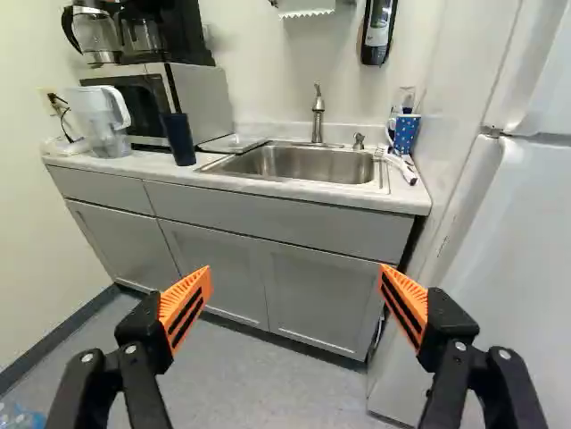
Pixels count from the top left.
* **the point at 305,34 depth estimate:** 93.1cm
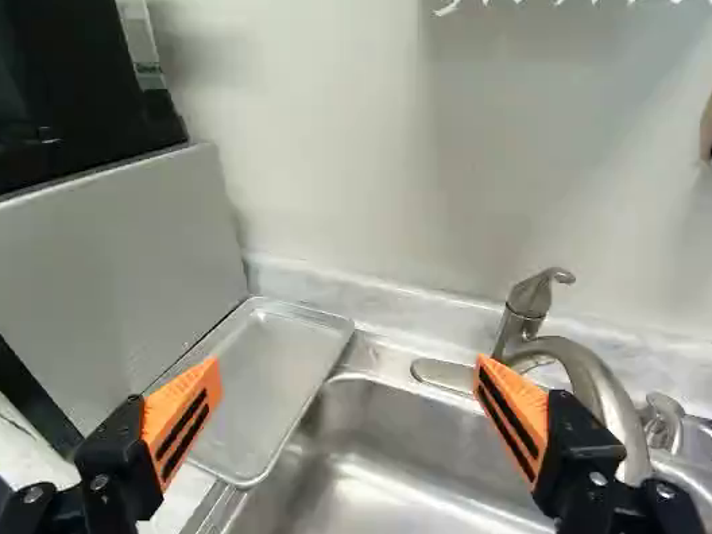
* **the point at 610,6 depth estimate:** 35.4cm
